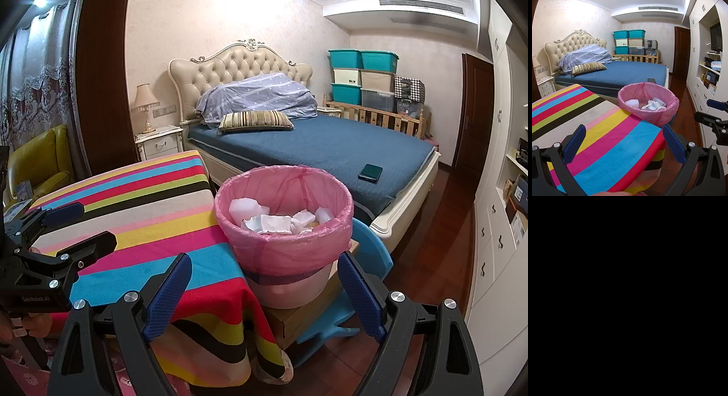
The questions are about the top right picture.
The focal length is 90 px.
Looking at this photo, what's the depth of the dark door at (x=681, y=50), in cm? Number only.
285
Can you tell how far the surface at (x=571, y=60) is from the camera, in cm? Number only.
134
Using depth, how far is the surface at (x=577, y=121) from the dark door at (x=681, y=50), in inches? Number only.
154
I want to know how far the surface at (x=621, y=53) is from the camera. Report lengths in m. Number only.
3.24
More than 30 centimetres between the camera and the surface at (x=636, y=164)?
no
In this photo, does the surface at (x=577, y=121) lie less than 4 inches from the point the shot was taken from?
no
